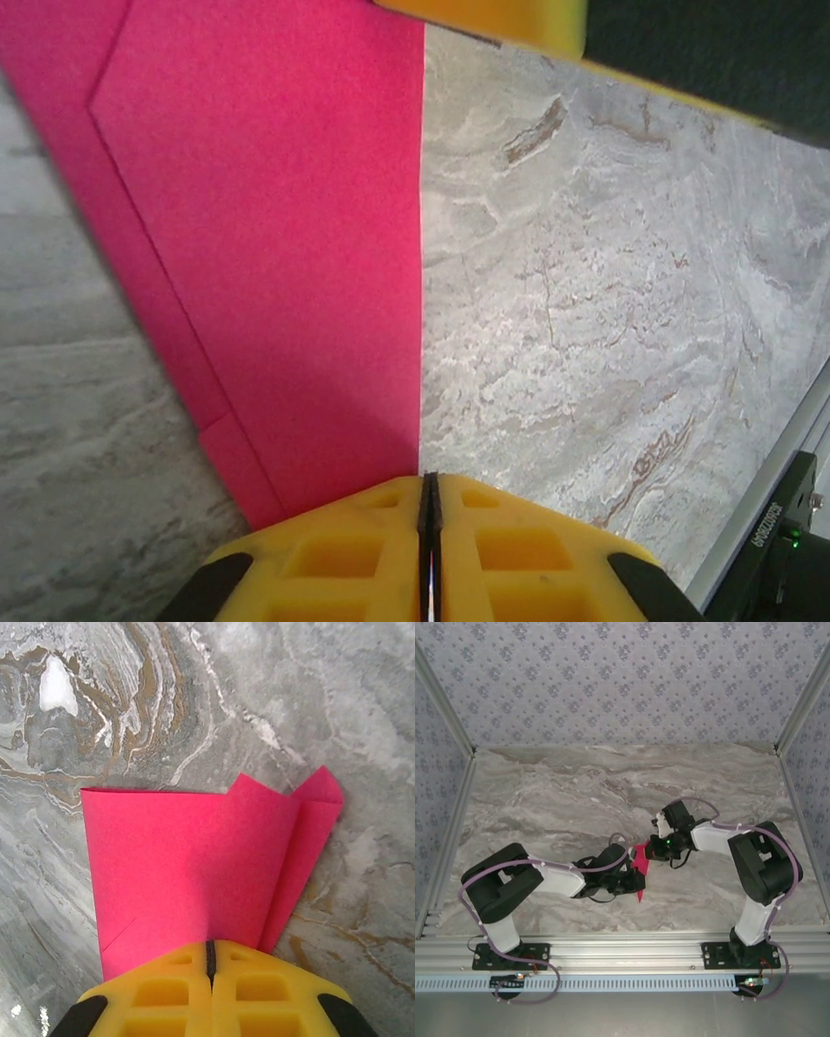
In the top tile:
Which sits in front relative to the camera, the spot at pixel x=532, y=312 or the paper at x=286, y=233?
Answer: The paper at x=286, y=233
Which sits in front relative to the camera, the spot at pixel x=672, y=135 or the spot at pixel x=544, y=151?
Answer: The spot at pixel x=544, y=151
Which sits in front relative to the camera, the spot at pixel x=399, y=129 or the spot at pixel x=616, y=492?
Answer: The spot at pixel x=399, y=129
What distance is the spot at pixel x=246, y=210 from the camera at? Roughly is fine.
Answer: 3 in
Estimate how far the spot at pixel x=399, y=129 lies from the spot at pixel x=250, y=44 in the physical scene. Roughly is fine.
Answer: 1 in
